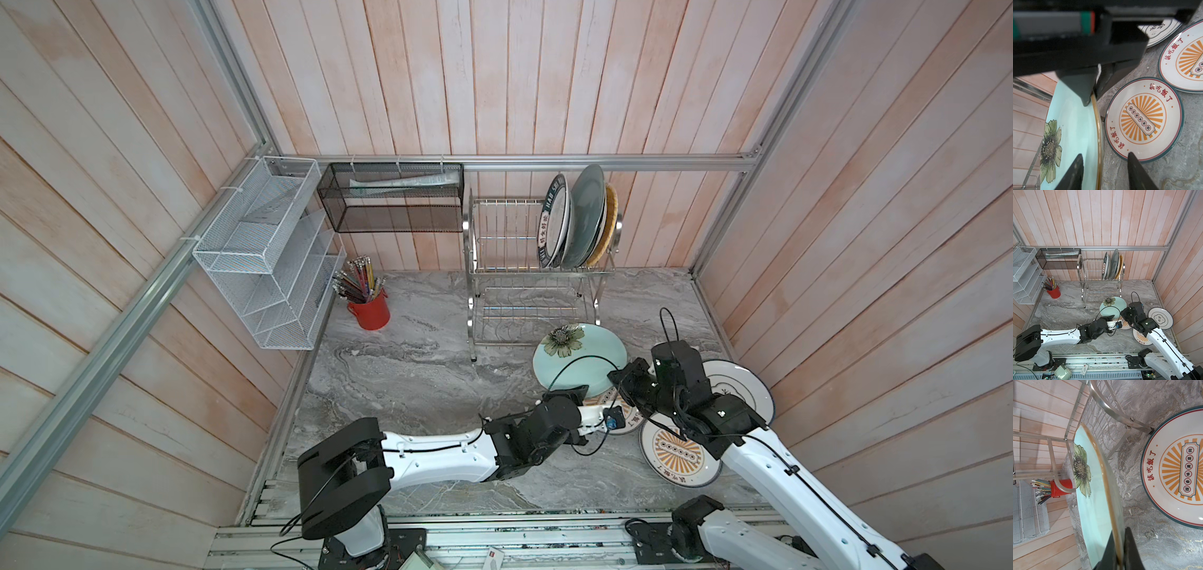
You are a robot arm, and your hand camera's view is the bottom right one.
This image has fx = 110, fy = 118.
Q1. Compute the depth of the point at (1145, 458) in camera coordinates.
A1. Around 250 mm.

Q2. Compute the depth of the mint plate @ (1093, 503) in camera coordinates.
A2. Around 173 mm.

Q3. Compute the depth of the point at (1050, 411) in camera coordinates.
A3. Around 523 mm.

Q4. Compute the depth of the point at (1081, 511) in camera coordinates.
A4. Around 222 mm.

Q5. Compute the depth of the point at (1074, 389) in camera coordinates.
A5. Around 468 mm.

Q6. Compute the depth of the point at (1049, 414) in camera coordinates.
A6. Around 533 mm.

